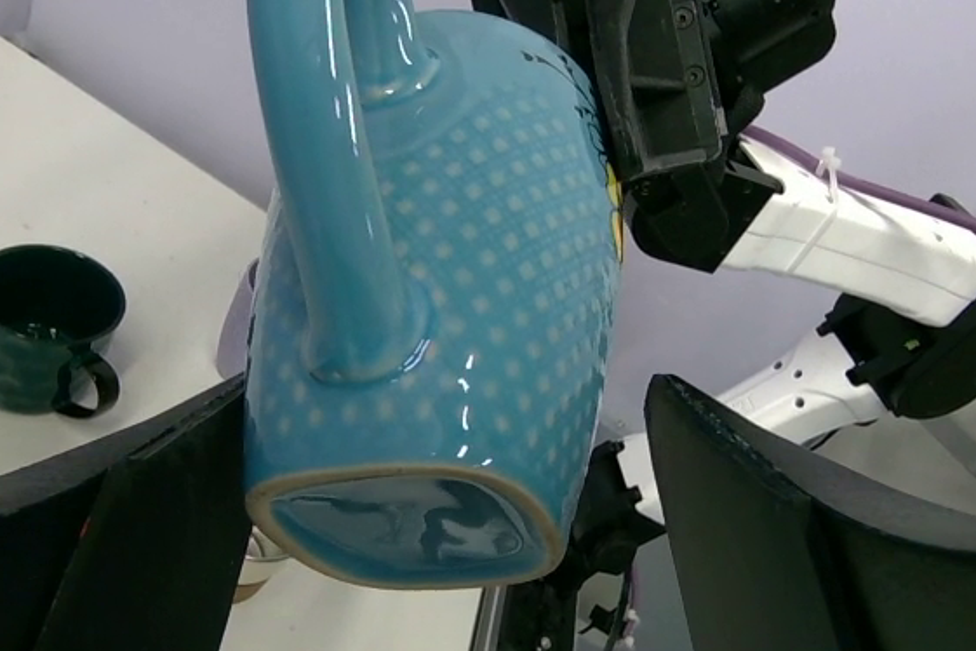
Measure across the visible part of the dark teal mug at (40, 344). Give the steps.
Actual span ~ 11.5 cm
Edges: (36, 413), (46, 246)
Apparent span = sqrt((46 - 36)**2 + (413 - 246)**2) = 167 px
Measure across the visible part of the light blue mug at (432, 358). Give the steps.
Actual span ~ 11.2 cm
Edges: (432, 587), (434, 13)
Apparent span = sqrt((434 - 432)**2 + (587 - 13)**2) = 574 px
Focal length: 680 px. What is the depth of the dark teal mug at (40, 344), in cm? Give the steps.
Depth = focal length * actual span / apparent span = 680 * 11.5 / 167 = 46.8 cm
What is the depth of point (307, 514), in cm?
10.7
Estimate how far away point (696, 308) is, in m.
0.800
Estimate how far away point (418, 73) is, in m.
0.123
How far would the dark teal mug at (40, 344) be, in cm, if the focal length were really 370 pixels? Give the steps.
Depth = focal length * actual span / apparent span = 370 * 11.5 / 167 = 25.5 cm
